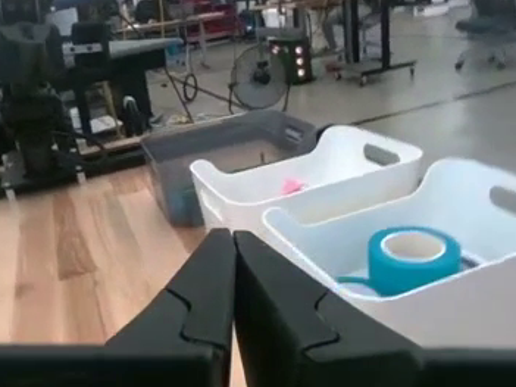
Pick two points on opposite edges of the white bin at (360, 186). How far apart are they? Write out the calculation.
Actual size ~ 21.2 cm
Opposite edges: (201, 206), (420, 151)
Size in pixels = sqrt((420 - 201)**2 + (206 - 151)**2) = 226 px
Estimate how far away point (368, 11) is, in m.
4.591
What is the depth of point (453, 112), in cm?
346.9
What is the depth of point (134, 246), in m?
0.518
